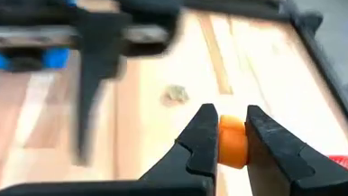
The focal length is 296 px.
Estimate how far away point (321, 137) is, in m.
0.429
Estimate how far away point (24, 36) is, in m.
0.162
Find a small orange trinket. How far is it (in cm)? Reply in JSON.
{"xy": [232, 139], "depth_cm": 9.4}
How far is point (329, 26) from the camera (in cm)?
252.1
